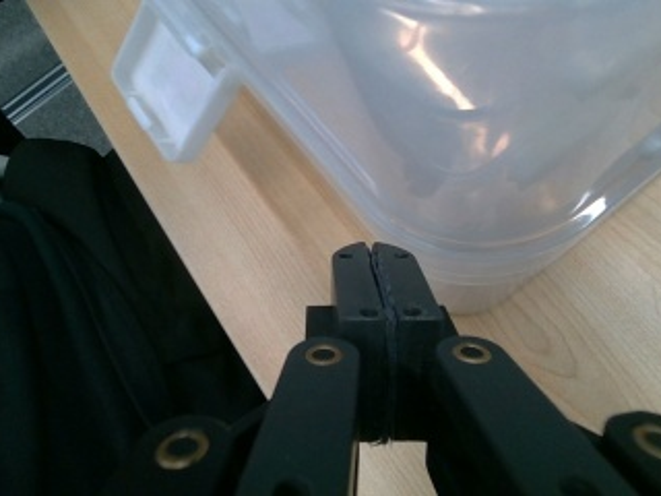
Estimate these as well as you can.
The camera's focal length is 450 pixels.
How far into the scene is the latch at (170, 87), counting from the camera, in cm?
The depth is 20.1 cm.
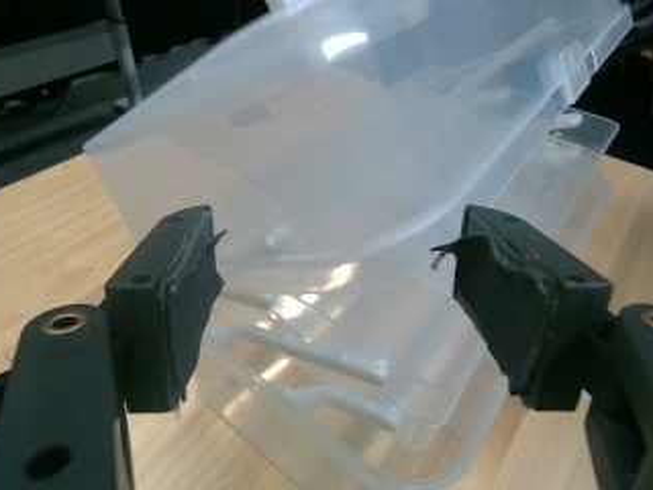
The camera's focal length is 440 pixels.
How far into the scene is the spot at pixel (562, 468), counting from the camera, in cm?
The depth is 29.5 cm.
